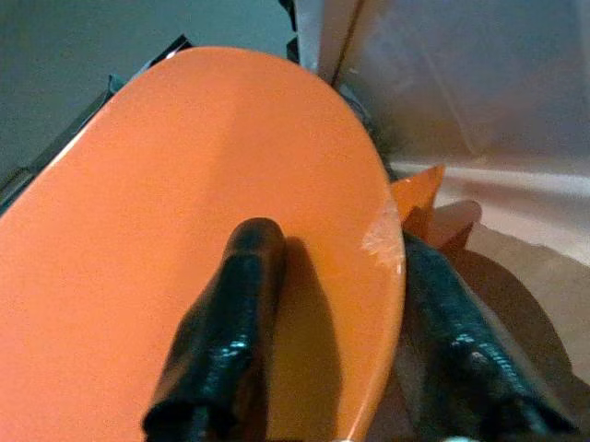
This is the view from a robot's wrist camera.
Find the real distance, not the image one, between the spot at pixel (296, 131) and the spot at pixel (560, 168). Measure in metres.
My estimate is 0.156m.
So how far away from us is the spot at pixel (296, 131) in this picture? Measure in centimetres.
Roughly 11.7cm.
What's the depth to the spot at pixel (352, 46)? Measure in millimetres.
Close to 354mm.
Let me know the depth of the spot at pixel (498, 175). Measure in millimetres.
272mm from the camera.
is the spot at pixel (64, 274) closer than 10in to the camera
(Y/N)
Y
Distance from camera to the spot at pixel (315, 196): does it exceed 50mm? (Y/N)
Y
